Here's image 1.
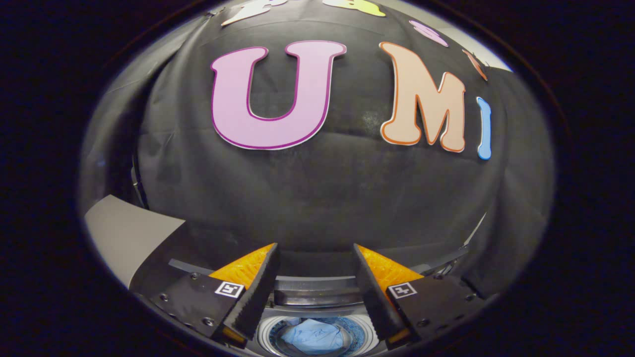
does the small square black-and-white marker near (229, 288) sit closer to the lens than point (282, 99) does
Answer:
yes
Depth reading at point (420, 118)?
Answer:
From the viewpoint of this photo, point (420, 118) is 28.1 cm away.
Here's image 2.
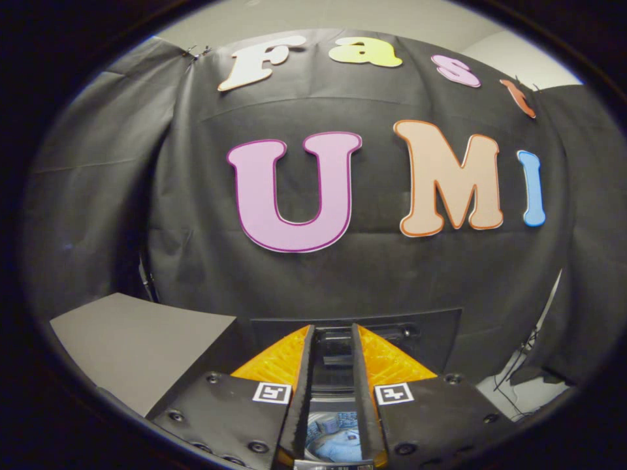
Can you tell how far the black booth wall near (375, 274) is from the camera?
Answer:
The picture puts the black booth wall near (375, 274) at a depth of 46.3 cm.
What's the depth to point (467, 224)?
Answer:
The z-distance from the camera to point (467, 224) is 41.5 cm.
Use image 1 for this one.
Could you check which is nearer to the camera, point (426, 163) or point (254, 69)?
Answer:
Between point (426, 163) and point (254, 69), the one that comes first in depth is point (254, 69).
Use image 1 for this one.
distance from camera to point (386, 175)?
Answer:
Point (386, 175) lies at roughly 35.1 cm from the camera.
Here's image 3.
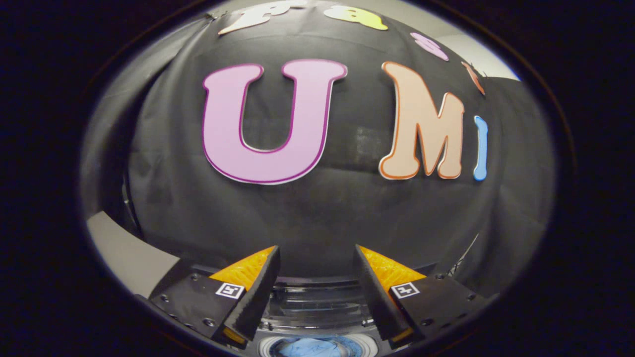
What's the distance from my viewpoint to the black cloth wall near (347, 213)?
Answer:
The black cloth wall near (347, 213) appears at a camera distance of 34.1 cm.
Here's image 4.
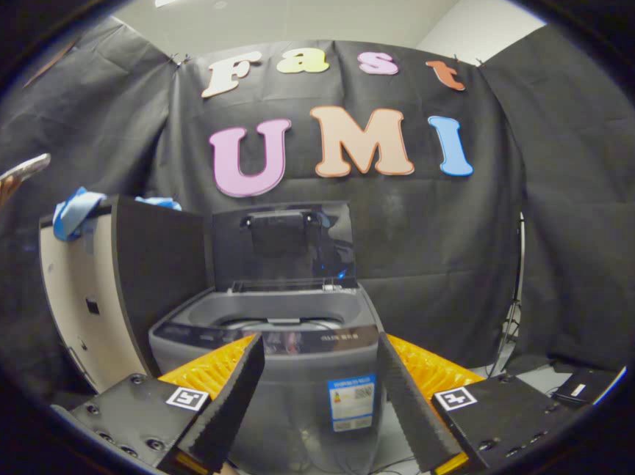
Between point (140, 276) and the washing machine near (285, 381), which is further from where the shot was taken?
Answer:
Between the washing machine near (285, 381) and point (140, 276), the more distant from the lens is point (140, 276).
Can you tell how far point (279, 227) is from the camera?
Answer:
Point (279, 227) is at a depth of 55.2 cm.
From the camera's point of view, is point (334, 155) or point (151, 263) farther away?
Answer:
For point (151, 263) versus point (334, 155), the deeper object is point (334, 155).
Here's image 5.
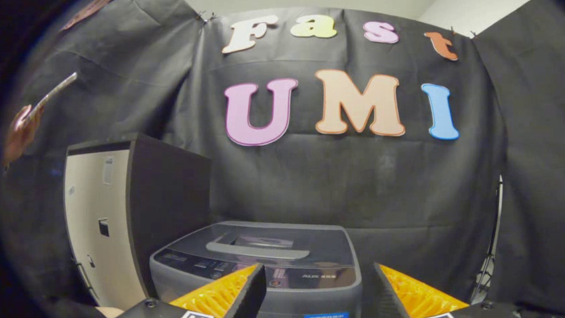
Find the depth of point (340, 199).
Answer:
Seen from the camera, point (340, 199) lies at a depth of 71.2 cm.
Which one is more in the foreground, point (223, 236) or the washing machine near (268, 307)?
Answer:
Between point (223, 236) and the washing machine near (268, 307), the one closer to the camera is the washing machine near (268, 307).
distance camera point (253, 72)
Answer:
From where the picture was taken, point (253, 72) is about 86.6 cm away.
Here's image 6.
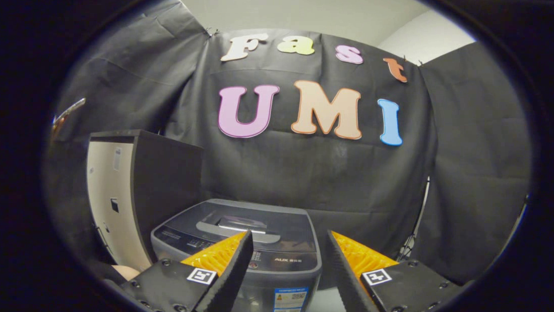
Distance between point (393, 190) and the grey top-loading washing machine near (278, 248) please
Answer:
The estimated distance from the grey top-loading washing machine near (278, 248) to point (393, 190) is 69.2 cm.
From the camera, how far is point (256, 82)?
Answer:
Point (256, 82) appears at a camera distance of 75.3 cm.
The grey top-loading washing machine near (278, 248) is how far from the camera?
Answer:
The camera is separated from the grey top-loading washing machine near (278, 248) by 27.8 cm.
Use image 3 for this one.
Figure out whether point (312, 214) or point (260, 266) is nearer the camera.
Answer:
In the comparison between point (260, 266) and point (312, 214), the closer to the camera is point (260, 266).
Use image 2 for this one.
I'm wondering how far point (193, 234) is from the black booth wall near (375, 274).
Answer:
Measured point to point, the black booth wall near (375, 274) and point (193, 234) are 47.9 cm apart.
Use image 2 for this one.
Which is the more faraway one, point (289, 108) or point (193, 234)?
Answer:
Measured from the camera, the farther of point (289, 108) and point (193, 234) is point (193, 234).
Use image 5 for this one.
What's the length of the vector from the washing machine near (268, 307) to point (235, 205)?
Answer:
The distance of the washing machine near (268, 307) from point (235, 205) is about 59.6 cm.
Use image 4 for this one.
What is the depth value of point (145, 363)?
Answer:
Point (145, 363) has a depth from the camera of 25.6 cm.
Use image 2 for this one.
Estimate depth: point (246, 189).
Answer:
The camera is separated from point (246, 189) by 47.5 cm.
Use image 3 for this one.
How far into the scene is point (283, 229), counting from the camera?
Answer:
Measured from the camera, point (283, 229) is 34.7 cm away.
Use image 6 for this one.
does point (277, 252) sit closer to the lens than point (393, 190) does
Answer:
yes
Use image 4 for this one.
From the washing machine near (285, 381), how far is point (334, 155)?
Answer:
Straight-line distance, the washing machine near (285, 381) to point (334, 155): 69.8 cm.
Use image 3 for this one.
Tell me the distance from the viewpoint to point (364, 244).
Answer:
Point (364, 244) lies at roughly 37.3 cm from the camera.
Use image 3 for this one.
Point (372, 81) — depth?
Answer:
The range from the camera to point (372, 81) is 25.3 cm.
